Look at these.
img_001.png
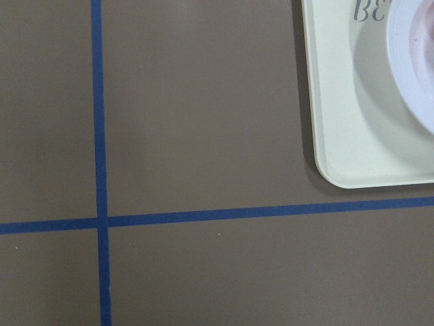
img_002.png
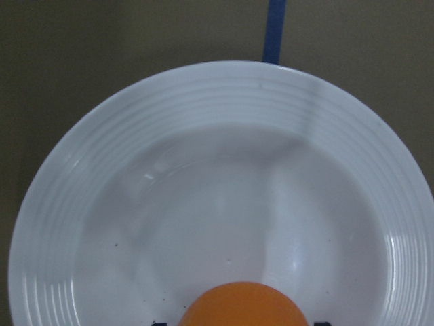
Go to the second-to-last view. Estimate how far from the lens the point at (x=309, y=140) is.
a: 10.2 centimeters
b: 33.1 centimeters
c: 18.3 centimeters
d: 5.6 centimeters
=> b
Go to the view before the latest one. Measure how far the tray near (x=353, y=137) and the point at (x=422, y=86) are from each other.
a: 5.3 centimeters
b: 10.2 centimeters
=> b
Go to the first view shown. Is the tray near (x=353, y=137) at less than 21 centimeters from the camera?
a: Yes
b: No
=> b
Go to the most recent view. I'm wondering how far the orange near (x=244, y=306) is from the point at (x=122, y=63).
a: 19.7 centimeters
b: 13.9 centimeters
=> b
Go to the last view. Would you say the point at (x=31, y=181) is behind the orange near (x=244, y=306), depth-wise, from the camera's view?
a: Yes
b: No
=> a
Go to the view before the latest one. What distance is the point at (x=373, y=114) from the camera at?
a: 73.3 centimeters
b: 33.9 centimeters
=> b
